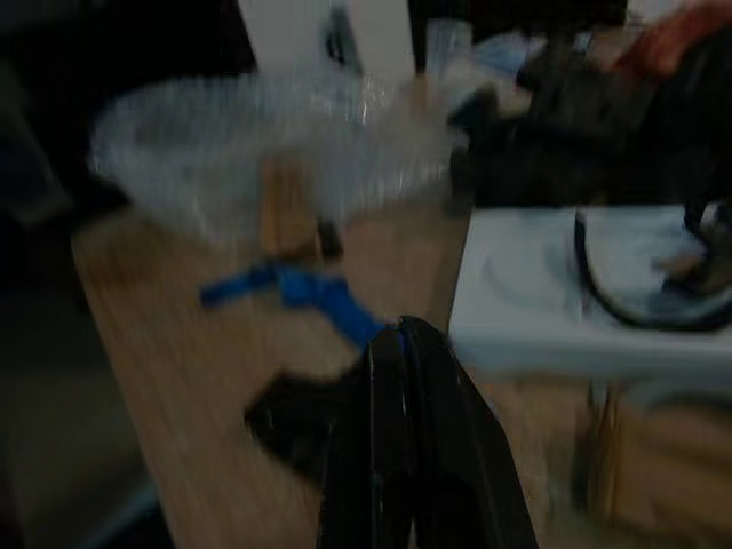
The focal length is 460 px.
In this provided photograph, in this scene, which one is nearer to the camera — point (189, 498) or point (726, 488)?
point (726, 488)

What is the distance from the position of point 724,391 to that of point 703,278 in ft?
0.164

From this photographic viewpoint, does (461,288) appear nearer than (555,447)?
No

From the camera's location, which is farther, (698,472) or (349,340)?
(349,340)

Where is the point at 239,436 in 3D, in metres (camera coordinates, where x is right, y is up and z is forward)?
(-0.057, -0.079, 0.216)

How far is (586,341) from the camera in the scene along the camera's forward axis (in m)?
0.200

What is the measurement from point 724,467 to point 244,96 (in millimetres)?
356

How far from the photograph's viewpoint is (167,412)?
0.237m

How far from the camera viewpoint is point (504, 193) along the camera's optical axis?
292 mm

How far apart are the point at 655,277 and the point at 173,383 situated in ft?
0.817

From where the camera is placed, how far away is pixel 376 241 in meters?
0.318

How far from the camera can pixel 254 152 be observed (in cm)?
37.9

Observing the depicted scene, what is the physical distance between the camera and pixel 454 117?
0.315 m

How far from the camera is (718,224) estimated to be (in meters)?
0.227

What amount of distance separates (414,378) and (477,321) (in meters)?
0.143

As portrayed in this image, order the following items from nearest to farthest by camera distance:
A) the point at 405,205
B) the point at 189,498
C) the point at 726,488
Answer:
the point at 726,488 < the point at 189,498 < the point at 405,205

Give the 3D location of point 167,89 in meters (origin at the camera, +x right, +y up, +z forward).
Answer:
(-0.154, 0.140, 0.369)

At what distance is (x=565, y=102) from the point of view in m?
0.273

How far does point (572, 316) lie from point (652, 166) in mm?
117

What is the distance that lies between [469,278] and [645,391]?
0.305ft

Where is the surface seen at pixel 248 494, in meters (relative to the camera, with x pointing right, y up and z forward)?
(-0.047, -0.094, 0.192)

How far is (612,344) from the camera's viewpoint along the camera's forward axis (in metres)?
0.196

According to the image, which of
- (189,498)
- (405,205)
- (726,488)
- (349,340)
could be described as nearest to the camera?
(726,488)
